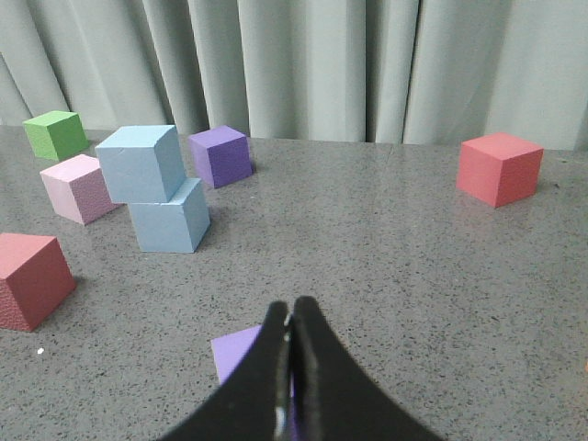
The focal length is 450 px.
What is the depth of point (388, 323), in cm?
37.4
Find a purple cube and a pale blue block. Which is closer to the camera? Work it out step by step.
Purple cube: at (219, 149), depth ≈ 59.0 cm
Pale blue block: at (141, 165), depth ≈ 43.7 cm
Depths: 43.7 < 59.0
Closer: pale blue block
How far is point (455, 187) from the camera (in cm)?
56.0
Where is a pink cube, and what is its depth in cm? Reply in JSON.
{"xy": [499, 163], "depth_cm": 48.9}
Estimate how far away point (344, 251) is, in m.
0.465
